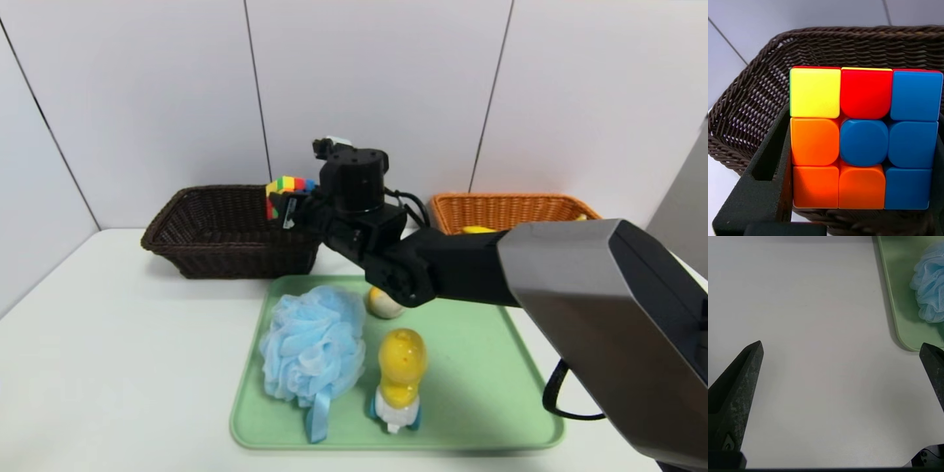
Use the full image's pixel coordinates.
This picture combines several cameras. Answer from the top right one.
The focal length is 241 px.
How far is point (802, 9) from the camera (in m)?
0.321
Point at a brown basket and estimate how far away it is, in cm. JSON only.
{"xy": [878, 38], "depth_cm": 25.8}
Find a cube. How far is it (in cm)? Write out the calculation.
Location: (863, 138)
Edge pixels: (839, 142), (888, 142)
Apparent size = 888 - 839 = 49 px
Real size ≈ 1.9 cm
Depth = focal length · real size / apparent size = 241 · 1.9 / 49 = 9.3 cm
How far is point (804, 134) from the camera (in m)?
0.095
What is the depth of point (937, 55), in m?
0.233
